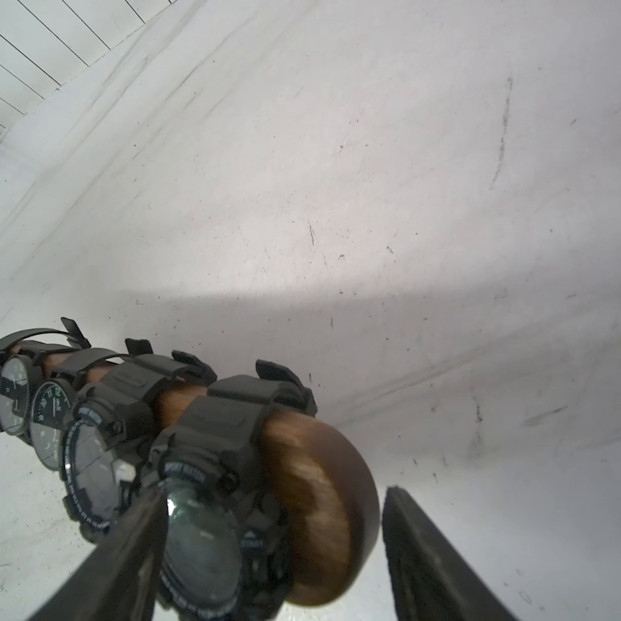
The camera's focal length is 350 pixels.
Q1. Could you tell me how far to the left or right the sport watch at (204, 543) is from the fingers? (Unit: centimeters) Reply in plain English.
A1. Taken left-right from the claw, the sport watch at (204, 543) is located 2.0 centimeters to the left.

